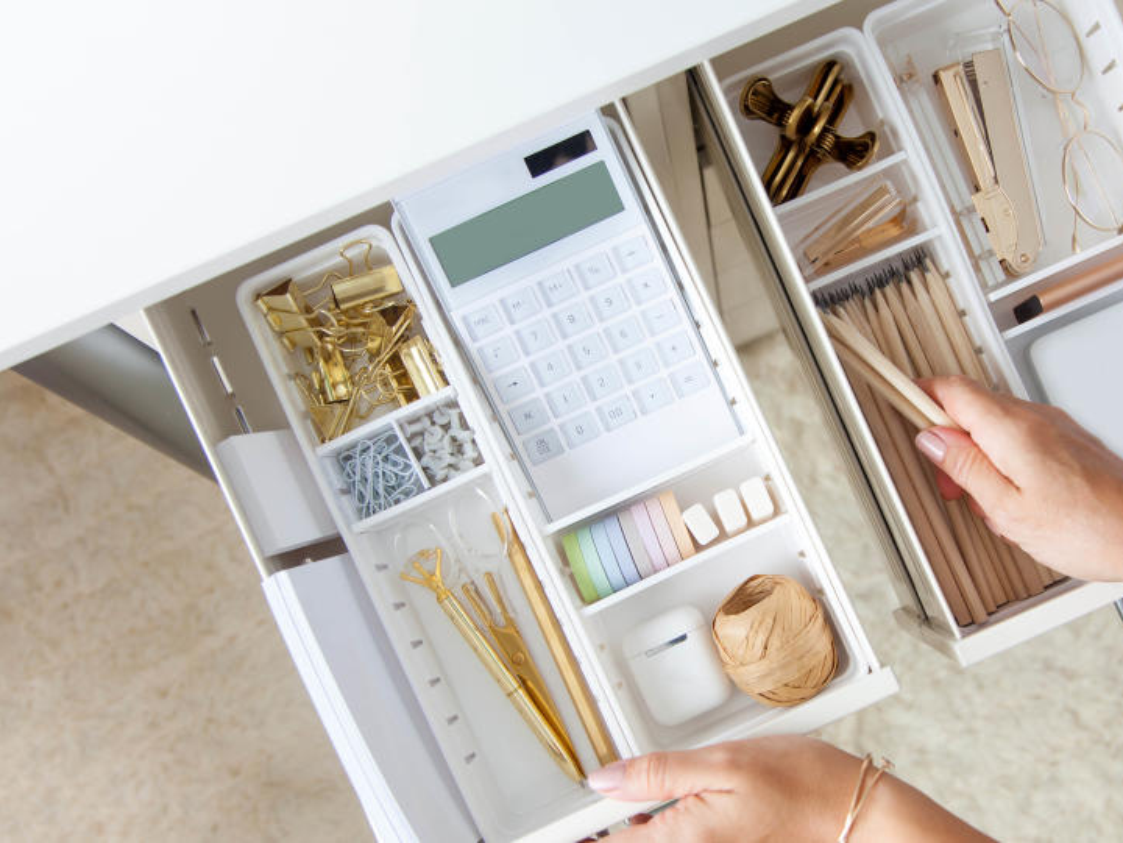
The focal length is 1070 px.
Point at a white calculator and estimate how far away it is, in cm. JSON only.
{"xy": [570, 317], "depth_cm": 52.6}
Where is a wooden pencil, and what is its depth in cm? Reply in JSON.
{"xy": [913, 489], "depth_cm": 54.4}
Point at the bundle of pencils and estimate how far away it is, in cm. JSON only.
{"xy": [878, 372], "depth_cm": 52.1}
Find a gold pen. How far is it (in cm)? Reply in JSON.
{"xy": [556, 640], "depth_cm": 54.1}
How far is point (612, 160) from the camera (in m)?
0.51
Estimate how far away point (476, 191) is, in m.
0.51
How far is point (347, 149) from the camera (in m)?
0.37
